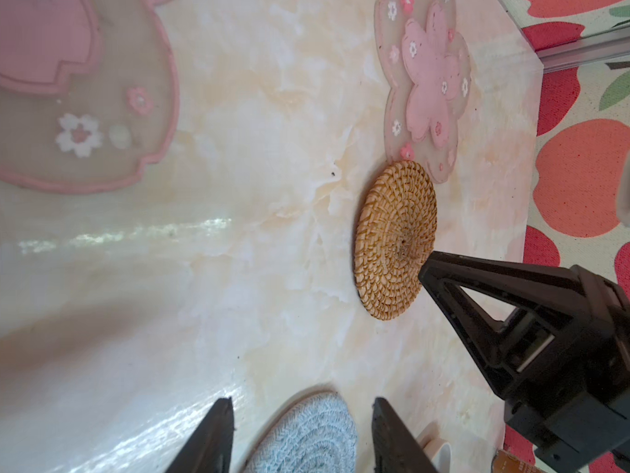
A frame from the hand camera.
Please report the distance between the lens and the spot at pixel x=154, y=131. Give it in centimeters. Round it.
Around 10 centimeters
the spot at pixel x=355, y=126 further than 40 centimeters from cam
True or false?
False
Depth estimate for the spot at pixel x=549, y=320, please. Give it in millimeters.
Around 160 millimeters
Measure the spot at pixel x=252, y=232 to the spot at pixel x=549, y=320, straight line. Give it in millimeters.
Around 154 millimeters
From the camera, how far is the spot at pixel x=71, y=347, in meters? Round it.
Around 0.09 meters
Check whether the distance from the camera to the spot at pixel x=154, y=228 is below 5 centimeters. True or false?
False
